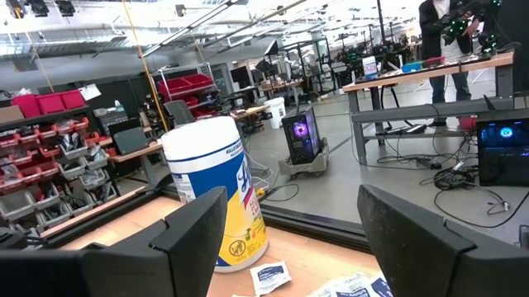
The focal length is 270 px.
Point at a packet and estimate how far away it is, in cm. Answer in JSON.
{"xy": [271, 276], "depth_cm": 35.9}
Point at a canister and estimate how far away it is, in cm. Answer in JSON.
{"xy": [234, 216], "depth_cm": 37.5}
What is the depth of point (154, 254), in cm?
5.5
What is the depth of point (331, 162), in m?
2.941
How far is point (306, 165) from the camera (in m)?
2.728
